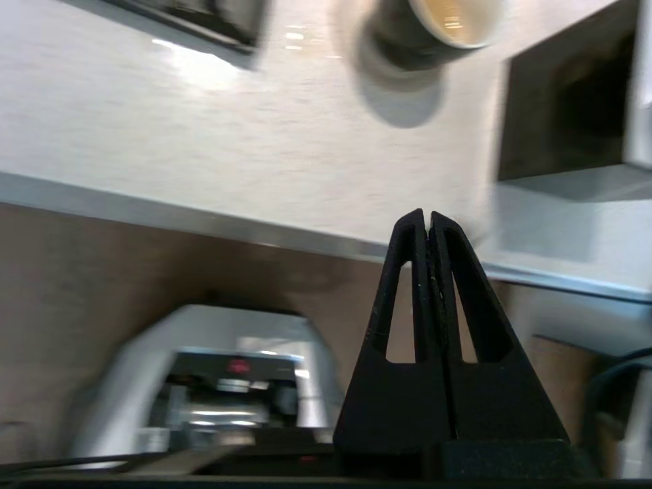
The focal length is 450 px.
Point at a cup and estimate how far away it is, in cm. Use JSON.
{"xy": [429, 31], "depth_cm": 31.8}
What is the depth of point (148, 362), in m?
0.90
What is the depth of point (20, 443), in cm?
102.2
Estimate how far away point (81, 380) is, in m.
1.06
